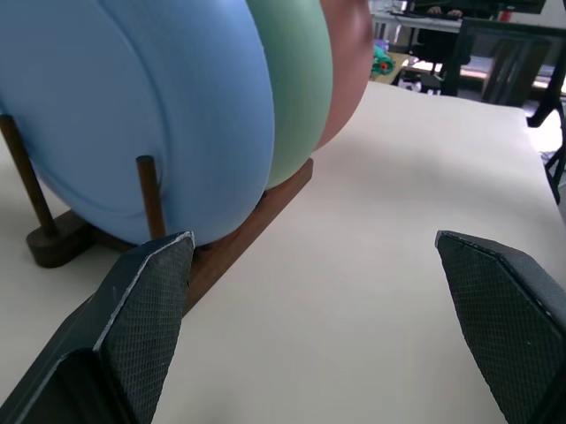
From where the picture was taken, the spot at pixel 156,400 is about 72 millimetres away.
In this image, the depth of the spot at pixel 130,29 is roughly 127 millimetres.
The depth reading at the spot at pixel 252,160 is 154 millimetres.
